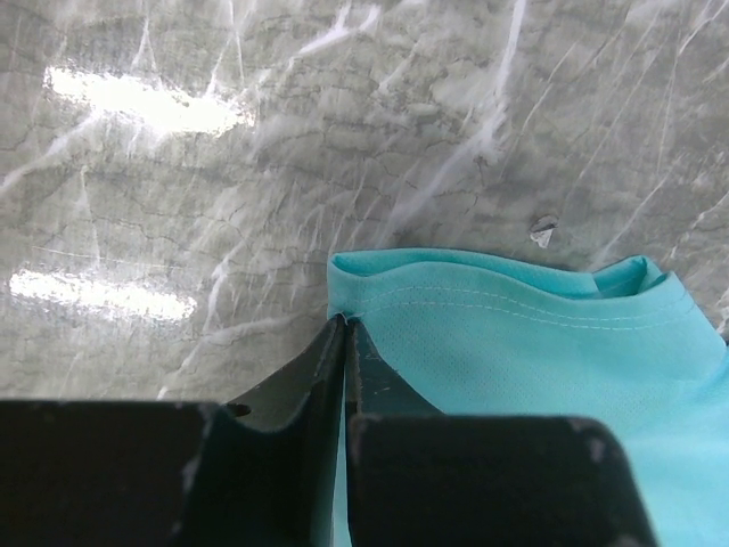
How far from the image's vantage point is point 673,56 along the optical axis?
0.15 meters

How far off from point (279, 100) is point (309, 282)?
0.06 meters

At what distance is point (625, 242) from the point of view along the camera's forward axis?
0.544 feet

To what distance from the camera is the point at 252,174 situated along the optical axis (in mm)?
136

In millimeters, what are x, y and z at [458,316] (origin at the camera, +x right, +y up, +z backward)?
(34, -14, -158)

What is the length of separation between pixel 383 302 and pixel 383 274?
1.0 centimetres

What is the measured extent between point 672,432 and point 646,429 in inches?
0.51

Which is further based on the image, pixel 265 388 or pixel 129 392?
pixel 129 392

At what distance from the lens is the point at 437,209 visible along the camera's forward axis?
0.490 feet

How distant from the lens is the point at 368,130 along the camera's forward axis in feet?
0.46

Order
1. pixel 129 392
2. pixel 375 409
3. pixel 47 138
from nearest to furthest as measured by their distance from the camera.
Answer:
pixel 375 409, pixel 47 138, pixel 129 392

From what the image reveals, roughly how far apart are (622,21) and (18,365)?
222mm

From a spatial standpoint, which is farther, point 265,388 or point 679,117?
point 679,117

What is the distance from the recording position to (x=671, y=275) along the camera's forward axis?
0.17m

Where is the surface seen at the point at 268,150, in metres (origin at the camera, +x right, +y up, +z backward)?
(-0.029, 0.038, -0.135)

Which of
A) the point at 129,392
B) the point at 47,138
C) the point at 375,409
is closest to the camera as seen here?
the point at 375,409

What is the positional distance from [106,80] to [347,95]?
6.8cm

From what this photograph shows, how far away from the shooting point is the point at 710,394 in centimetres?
17.7

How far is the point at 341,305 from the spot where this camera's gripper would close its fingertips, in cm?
0.8

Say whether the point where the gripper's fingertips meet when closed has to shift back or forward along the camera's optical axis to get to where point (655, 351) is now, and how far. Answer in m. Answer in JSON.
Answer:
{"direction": "forward", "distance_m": 0.020}

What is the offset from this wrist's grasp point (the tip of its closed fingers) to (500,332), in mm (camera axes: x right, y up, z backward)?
(56, -3, -12)

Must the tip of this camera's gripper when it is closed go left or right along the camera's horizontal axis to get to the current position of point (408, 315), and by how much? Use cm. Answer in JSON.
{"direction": "right", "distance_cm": 2.2}

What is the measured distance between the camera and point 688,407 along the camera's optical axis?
0.18 metres

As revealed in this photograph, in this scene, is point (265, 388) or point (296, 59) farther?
point (296, 59)

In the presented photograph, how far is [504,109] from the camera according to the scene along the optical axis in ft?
0.47

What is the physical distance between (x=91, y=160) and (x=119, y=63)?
28mm

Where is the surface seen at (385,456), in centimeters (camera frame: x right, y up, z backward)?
(0.2, -1.3, -3.1)
